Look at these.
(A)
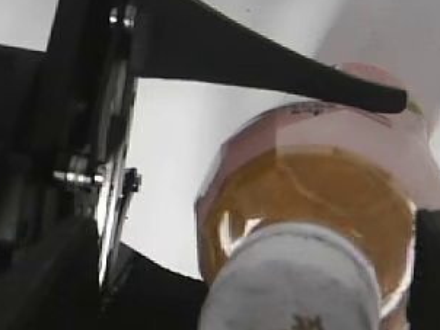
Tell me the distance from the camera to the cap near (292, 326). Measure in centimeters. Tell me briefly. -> Roughly 12 cm.
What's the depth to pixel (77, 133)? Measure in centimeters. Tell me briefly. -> Looks like 18 cm.
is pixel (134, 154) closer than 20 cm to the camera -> No.
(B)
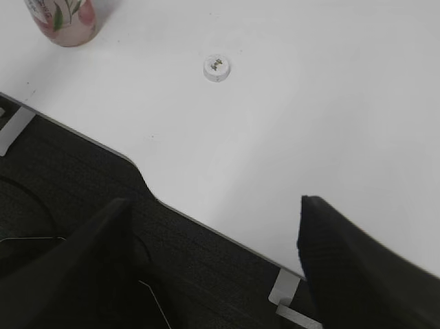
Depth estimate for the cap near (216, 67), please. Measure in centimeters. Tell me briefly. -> Approximately 38 cm.
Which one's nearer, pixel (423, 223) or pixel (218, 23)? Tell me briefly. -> Pixel (423, 223) is closer to the camera.
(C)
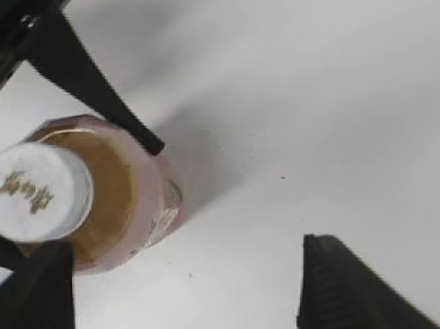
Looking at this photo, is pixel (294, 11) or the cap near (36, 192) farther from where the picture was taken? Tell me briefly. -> Pixel (294, 11), it's more distant.
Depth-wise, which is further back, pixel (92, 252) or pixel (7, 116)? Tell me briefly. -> Pixel (7, 116) is further.
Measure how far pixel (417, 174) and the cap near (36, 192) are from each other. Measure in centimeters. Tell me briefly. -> Around 28 cm.
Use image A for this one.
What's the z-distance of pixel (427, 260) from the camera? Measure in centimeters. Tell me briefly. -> Estimated at 11 cm.
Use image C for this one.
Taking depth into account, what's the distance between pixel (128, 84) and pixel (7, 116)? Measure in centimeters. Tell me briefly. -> My estimate is 9 cm.
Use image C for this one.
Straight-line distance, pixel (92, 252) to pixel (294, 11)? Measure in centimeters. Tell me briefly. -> Best guess: 24 cm.
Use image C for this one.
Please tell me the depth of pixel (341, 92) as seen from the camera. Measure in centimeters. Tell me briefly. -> About 39 cm from the camera.
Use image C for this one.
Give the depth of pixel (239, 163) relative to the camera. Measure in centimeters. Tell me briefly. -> The camera is 39 cm from pixel (239, 163).
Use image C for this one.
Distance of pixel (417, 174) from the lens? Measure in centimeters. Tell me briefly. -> Its depth is about 39 cm.
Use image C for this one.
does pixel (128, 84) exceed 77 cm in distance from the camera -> No.
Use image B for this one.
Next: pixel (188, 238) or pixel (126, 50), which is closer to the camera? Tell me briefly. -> Pixel (126, 50) is in front.
